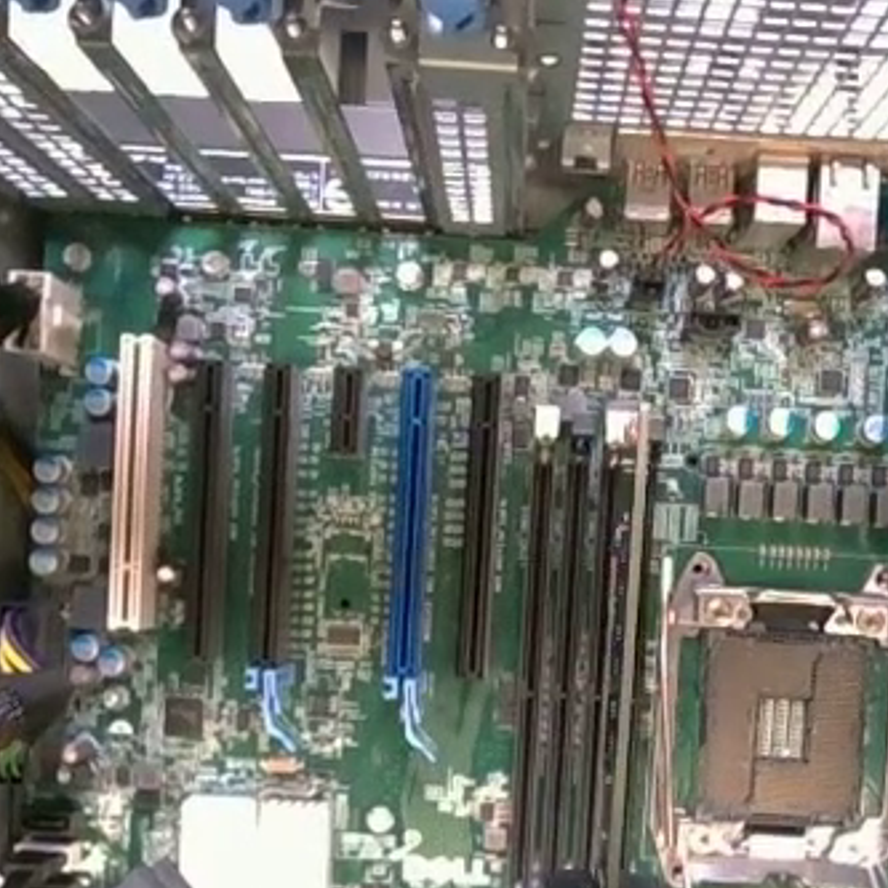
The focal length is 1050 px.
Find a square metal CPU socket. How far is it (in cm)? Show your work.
Position in the image: (788, 700)
Edge pixels: (778, 825), (787, 642)
Size in pixels = √((787 − 778)² + (825 − 642)²) = 183 px
Real size ≈ 5.6 cm
Depth = focal length × real size / size in pixels = 1050 × 5.6 / 183 = 32.1 cm
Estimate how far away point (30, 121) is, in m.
0.244
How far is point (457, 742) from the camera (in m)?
0.318
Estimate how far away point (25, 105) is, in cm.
23.5
